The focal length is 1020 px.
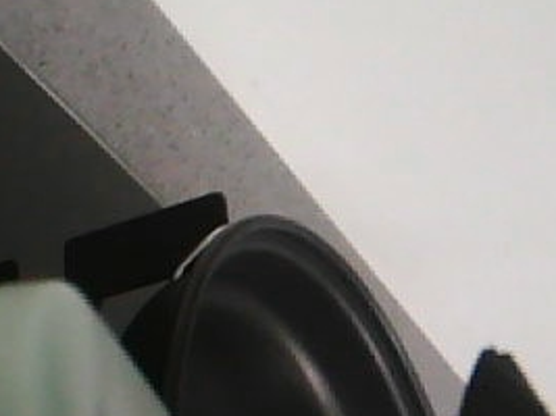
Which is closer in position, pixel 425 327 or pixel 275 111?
pixel 275 111

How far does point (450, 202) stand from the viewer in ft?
1.73

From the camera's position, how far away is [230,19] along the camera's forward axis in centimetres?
43.8

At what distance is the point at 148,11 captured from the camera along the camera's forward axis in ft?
1.41

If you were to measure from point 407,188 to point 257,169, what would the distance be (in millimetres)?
85

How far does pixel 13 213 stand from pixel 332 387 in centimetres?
10.8

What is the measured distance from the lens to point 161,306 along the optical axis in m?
0.20

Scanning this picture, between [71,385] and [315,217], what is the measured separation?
434 mm

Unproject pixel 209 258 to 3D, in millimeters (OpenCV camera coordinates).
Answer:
(-15, 11, 215)

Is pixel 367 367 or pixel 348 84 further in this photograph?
pixel 348 84

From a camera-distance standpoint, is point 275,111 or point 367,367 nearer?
point 367,367

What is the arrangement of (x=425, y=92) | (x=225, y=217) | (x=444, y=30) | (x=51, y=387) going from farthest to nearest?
(x=425, y=92) > (x=444, y=30) > (x=225, y=217) > (x=51, y=387)

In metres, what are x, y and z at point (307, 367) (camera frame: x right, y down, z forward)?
(0.008, 0.044, 0.279)

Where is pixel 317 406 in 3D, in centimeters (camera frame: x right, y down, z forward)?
(1.1, 5.5, 28.2)

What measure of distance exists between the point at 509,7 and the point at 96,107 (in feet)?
0.58

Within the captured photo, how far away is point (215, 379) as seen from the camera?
24.5 cm

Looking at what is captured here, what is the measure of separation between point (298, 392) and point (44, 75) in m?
0.14

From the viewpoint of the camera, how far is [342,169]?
0.51 m

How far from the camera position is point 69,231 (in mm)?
328

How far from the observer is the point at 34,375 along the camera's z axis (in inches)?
3.59

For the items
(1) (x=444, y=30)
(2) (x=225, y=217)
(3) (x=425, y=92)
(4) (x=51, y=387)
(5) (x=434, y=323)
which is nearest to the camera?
(4) (x=51, y=387)

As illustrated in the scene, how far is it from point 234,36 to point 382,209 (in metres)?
0.14

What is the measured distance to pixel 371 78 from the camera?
0.46m
